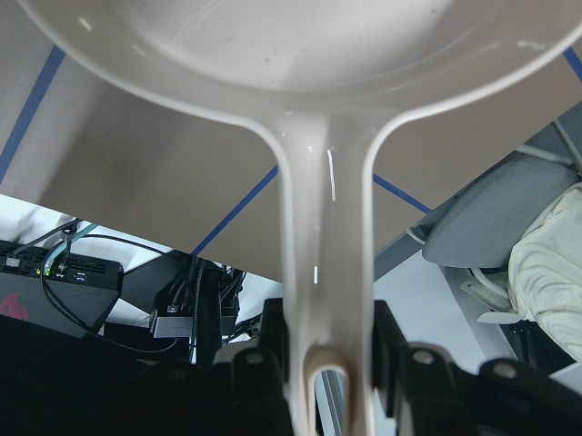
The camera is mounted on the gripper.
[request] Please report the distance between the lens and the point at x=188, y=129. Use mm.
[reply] Estimated at 433 millimeters.
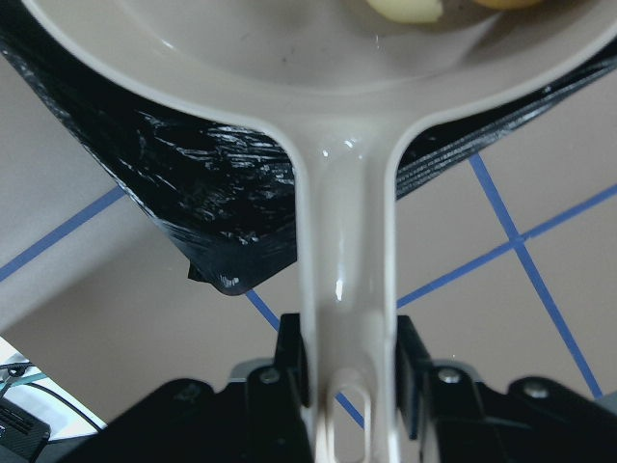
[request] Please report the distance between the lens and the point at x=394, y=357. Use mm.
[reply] Estimated at 145 millimeters.
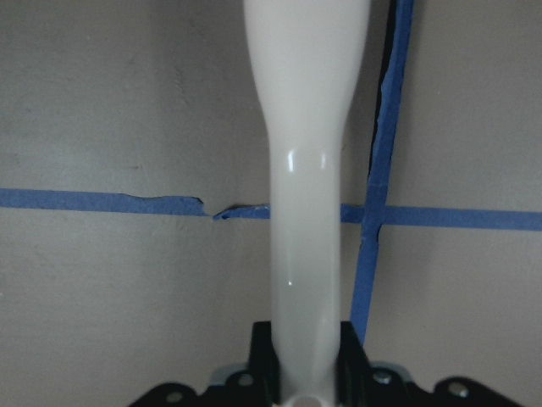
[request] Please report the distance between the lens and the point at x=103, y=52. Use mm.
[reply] Estimated at 170 millimeters.
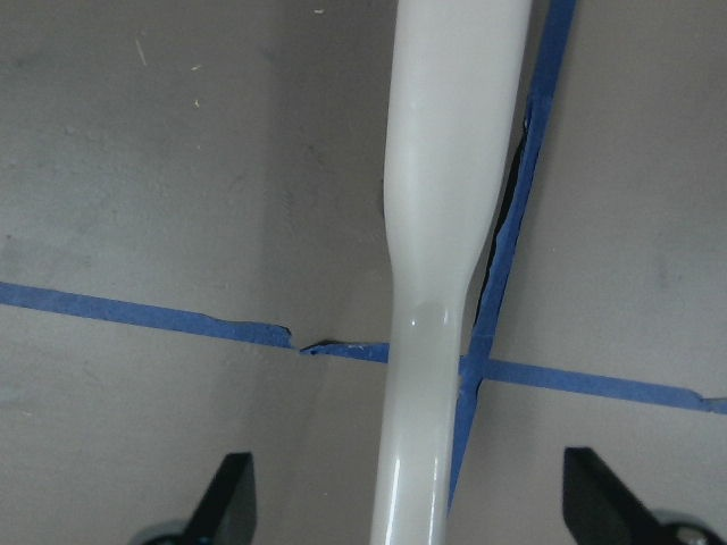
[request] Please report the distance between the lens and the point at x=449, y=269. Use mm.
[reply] Estimated at 166 millimeters.
